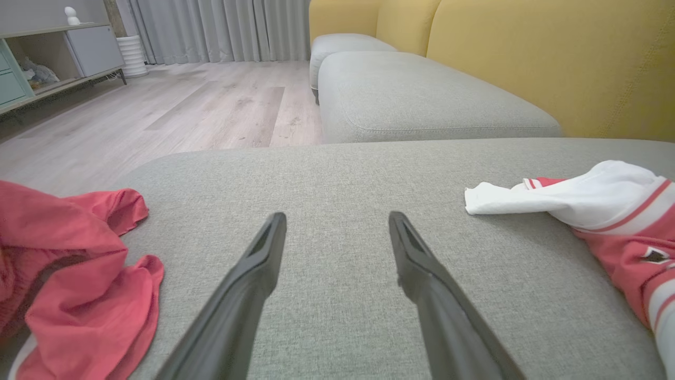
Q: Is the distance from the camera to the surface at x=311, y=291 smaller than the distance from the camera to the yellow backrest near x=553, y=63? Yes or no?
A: yes
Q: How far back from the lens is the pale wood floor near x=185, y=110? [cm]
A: Close to 171.4 cm.
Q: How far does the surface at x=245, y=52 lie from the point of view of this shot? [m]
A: That's 3.196 m.
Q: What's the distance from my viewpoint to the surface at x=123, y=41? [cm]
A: It's roughly 233.0 cm from the lens.
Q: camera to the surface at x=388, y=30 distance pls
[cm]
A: Approximately 206.0 cm.
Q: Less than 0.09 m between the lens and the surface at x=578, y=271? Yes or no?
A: no
